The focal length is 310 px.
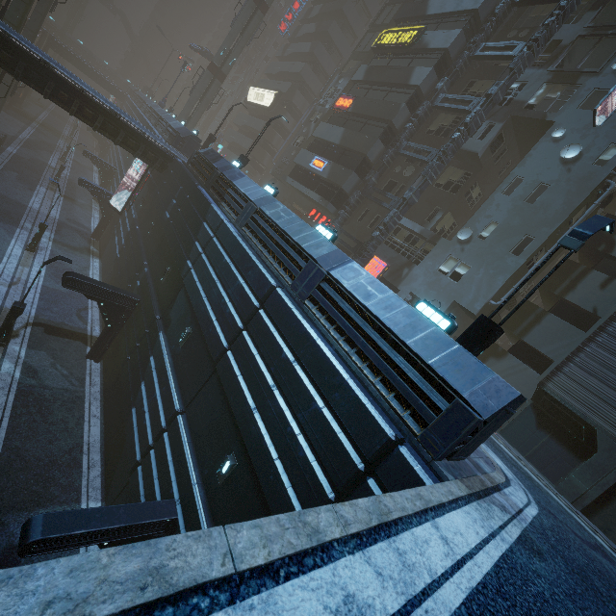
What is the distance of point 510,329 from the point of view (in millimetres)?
17797

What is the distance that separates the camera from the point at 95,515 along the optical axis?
26.1ft

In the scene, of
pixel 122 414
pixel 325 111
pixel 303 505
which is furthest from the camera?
pixel 325 111

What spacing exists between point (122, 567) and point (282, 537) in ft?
3.69

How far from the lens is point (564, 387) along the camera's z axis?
1317 cm

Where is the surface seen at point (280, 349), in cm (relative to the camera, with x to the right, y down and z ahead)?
(-80, 121, 893)

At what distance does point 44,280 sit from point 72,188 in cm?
2306

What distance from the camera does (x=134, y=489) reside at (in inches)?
449

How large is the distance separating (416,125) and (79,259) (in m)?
29.5

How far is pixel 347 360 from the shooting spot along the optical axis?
7.84m

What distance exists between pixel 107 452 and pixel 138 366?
4.12m

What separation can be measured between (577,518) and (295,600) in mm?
13796

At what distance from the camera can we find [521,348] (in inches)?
692

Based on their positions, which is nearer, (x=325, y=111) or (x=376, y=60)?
(x=376, y=60)

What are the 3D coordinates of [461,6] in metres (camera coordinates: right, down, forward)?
(11.39, -22.38, 22.84)

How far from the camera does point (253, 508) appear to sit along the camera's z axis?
791cm

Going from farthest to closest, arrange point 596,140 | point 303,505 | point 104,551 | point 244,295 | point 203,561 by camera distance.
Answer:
point 596,140 > point 244,295 > point 303,505 > point 203,561 > point 104,551

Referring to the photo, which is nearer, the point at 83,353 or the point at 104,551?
the point at 104,551

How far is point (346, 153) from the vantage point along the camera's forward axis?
2627 cm

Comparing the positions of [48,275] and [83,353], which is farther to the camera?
[48,275]

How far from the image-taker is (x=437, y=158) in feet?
69.0

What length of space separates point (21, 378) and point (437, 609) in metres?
19.2

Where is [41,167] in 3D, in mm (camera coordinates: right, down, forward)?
(-31403, -16525, 36344)
